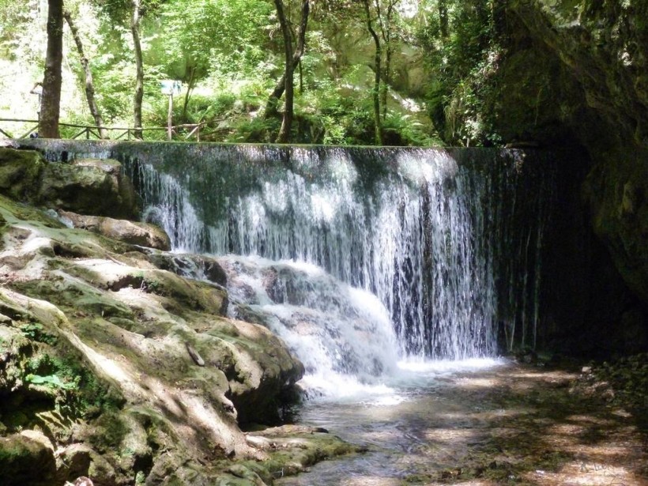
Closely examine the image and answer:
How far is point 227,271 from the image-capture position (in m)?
9.55

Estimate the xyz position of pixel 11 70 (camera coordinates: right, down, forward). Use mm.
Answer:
(-11797, -6502, 24938)

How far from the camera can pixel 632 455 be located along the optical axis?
6027 millimetres

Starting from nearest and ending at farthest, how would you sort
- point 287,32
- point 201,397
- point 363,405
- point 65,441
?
1. point 65,441
2. point 201,397
3. point 363,405
4. point 287,32

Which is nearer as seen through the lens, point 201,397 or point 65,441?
point 65,441

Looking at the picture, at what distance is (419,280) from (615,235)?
10.9ft

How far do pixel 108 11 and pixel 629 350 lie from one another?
53.9ft

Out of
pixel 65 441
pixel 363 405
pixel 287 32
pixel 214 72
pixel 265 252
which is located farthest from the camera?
pixel 214 72

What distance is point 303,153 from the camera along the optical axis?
38.5 ft

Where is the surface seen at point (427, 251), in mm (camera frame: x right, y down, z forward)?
(1866, 157, 11953)

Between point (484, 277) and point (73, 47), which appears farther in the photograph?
point (73, 47)

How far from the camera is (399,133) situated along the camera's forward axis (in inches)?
813

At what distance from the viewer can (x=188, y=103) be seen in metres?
24.5

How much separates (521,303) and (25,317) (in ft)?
33.1

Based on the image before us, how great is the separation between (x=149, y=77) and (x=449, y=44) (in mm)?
13968

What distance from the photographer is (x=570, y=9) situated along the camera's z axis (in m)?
7.79

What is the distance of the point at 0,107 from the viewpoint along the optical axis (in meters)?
24.0

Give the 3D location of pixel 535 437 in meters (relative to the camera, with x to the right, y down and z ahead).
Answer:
(2.09, 1.92, 6.53)

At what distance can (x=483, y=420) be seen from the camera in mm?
7219

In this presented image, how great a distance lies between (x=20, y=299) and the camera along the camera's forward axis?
422 centimetres

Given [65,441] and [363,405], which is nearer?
[65,441]

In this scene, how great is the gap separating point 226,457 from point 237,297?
4588 mm

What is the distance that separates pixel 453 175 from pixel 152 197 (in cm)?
538
